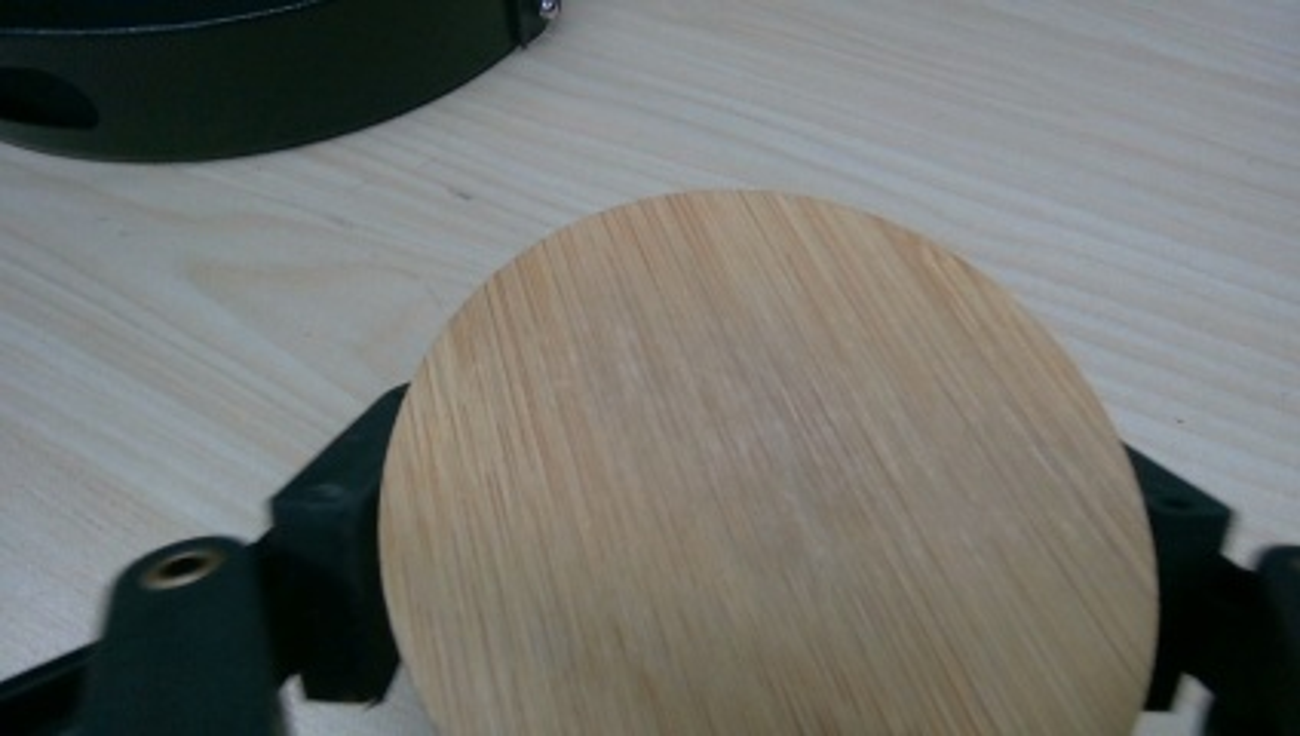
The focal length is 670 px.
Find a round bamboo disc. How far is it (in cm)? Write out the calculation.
Location: (768, 473)
Edges: (387, 463), (1126, 463)
Apparent span = 1126 - 387 = 739 px
Physical span ~ 7.6 cm
Distance from the camera = focal length * physical span / apparent span = 670 * 7.6 / 739 = 6.9 cm
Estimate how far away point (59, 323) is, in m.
0.169
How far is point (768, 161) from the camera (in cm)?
21.0
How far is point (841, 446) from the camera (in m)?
0.069
